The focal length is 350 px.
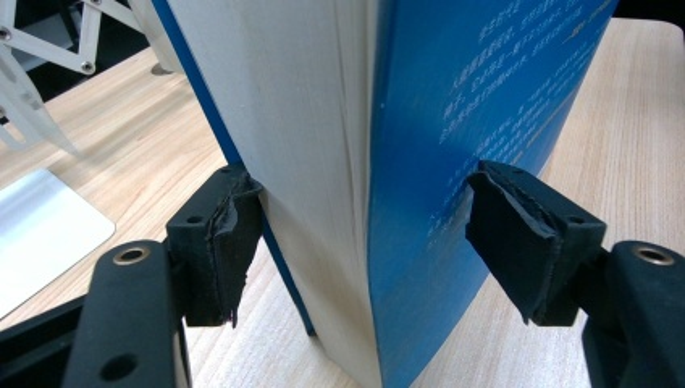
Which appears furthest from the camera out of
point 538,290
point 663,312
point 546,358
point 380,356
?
point 546,358

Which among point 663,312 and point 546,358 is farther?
point 546,358

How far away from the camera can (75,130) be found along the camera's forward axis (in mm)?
354

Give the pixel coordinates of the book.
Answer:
(453,122)

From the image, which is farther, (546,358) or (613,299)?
(546,358)

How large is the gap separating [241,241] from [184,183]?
0.215 meters

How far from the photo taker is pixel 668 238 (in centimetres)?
19.7

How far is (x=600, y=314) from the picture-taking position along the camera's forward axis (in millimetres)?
66

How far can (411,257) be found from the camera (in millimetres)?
101

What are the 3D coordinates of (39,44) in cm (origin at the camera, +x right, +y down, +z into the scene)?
(-25.2, -12.5, 29.0)

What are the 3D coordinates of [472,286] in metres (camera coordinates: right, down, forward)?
(0.064, 0.046, 0.174)

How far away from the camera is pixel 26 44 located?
0.932 feet

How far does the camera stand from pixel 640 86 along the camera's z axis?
0.983 ft

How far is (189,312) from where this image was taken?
78 mm

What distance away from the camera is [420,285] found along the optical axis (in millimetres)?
117

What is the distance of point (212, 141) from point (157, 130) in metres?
0.068

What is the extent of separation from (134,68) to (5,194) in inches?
8.80

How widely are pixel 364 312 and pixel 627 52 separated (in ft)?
1.316
